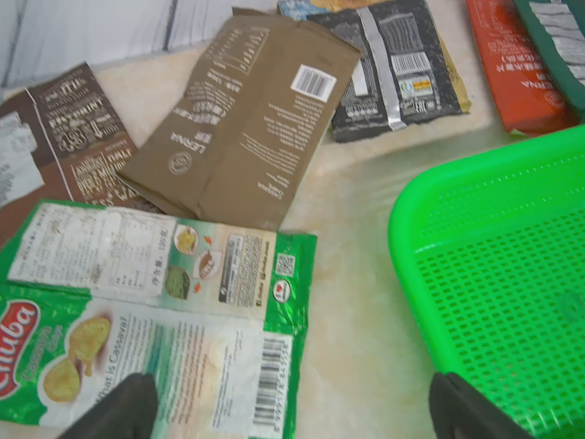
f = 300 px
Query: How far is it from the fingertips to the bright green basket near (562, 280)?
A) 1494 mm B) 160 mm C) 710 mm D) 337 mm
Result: D
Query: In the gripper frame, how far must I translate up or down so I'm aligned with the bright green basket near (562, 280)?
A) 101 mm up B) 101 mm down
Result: B
